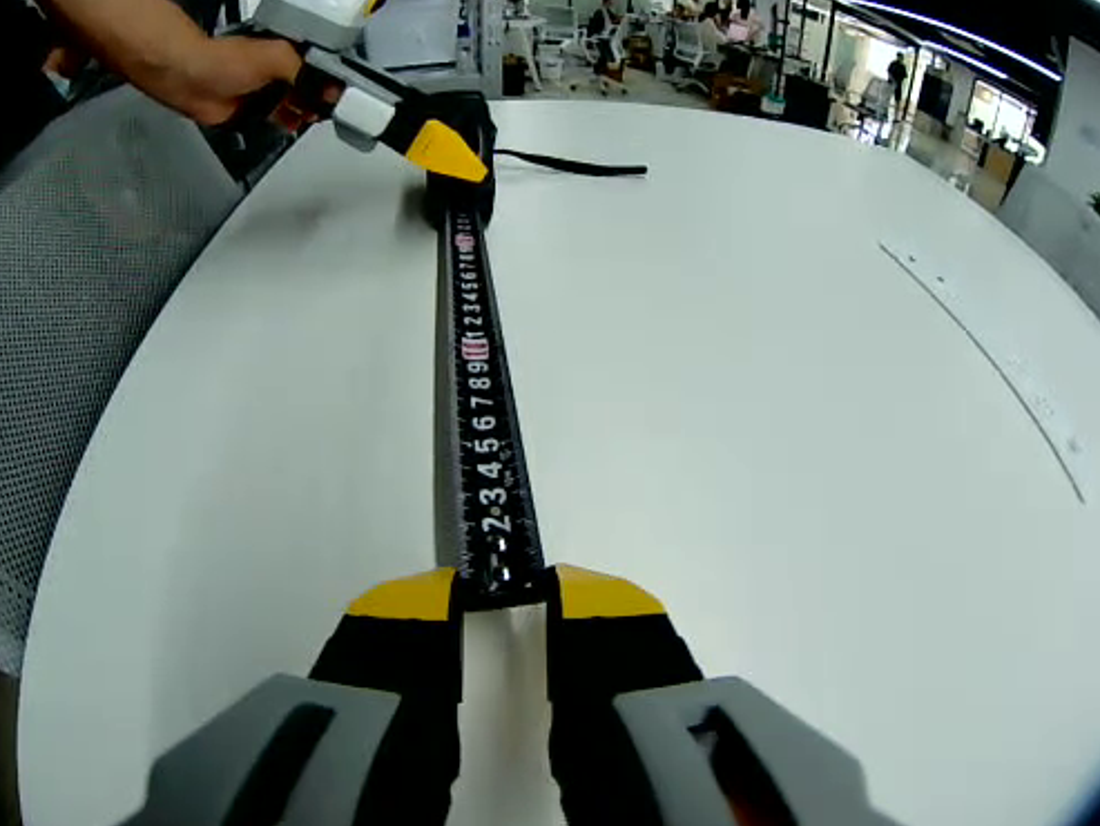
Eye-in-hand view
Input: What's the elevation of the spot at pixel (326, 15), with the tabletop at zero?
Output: 15.1cm
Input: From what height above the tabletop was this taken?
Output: 14.8cm
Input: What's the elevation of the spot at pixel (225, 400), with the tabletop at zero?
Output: 0.0cm
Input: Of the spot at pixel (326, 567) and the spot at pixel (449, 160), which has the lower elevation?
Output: the spot at pixel (326, 567)
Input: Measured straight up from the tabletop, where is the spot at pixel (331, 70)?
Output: 11.3cm
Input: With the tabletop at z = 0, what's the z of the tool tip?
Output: 1.8cm
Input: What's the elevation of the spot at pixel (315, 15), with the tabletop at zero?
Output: 15.2cm
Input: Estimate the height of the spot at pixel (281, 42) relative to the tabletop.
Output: 13.8cm
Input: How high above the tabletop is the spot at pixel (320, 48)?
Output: 12.9cm
